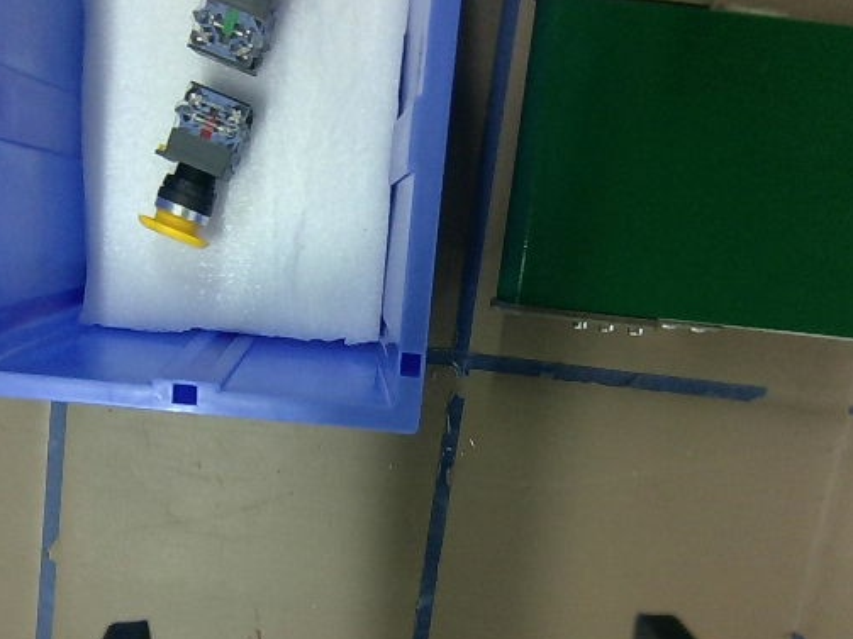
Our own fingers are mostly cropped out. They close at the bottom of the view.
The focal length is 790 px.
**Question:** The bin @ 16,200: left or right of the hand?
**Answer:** Left.

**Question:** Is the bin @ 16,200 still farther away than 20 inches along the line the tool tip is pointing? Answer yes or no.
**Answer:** No.

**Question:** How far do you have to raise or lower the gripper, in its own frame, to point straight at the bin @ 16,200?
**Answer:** 4.1 inches up.

